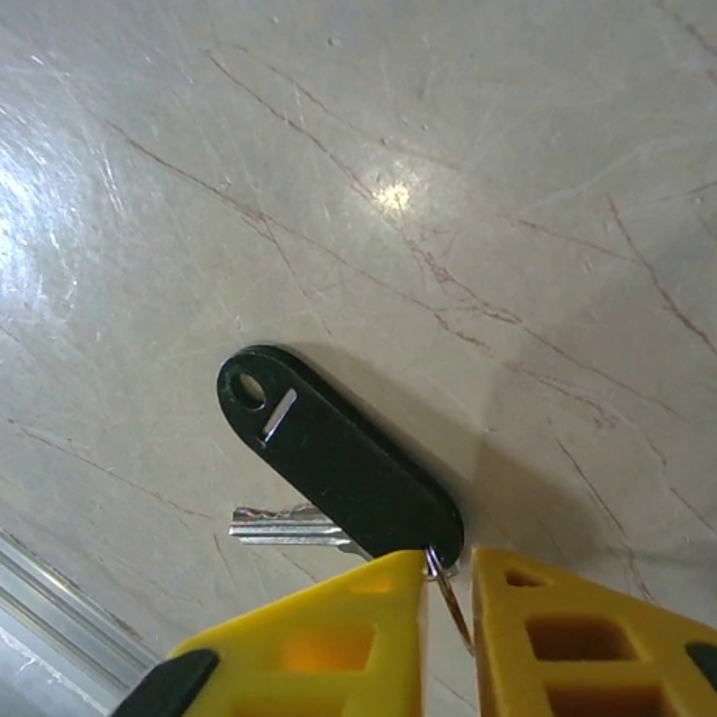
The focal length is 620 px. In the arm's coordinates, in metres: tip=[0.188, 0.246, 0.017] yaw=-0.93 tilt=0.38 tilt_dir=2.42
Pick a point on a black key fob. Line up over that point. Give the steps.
Black key fob: pixel (283, 410)
Spot straight below the gripper: (461, 554)
Error right in the image ≈ -0.030 m
Error up in the image ≈ 0.021 m
Image right, in the arm's axes = (cos(yaw), sin(yaw)) = (cos(-0.93), sin(-0.93)) = (0.598, -0.802)
Image up, in the arm's axes = (-sin(yaw), cos(yaw)) = (0.802, 0.598)
Move = error right × image right + error up × image up = -0.030 × (0.598, -0.802) + 0.021 × (0.802, 0.598) = (-0.001, 0.037) m
Goal = tip + move = (0.188, 0.246) + (-0.001, 0.037) = (0.187, 0.283) m
Length of the move = √((-0.001)² + 0.037²) = 0.037 m
Already lined up (within 0.02 m)? 0.037 ≥ 0.02, so no
